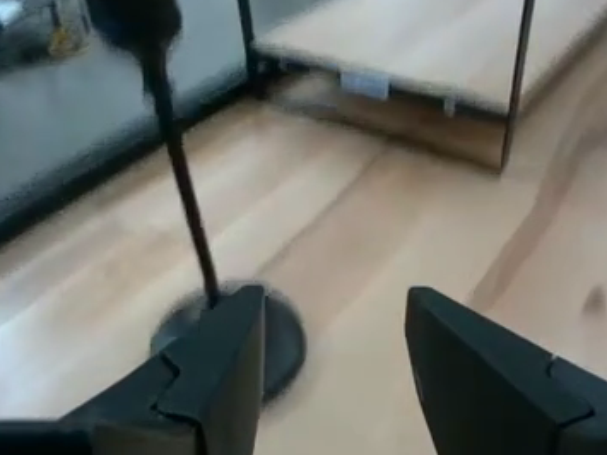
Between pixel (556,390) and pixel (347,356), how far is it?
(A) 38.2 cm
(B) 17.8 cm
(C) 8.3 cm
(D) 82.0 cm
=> B
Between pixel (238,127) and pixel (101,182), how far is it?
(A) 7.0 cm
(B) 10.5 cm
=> B
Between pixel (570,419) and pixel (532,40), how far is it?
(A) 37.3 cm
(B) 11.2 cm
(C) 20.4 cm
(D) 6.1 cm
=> A
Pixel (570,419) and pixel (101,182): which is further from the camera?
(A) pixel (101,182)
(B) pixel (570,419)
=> A
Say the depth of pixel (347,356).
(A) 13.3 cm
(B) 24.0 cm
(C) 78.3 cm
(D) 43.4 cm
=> B
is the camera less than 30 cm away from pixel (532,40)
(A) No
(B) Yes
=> A
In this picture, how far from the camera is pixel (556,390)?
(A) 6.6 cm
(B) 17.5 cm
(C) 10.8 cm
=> A
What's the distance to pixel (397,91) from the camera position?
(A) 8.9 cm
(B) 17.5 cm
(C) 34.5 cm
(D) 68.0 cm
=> C
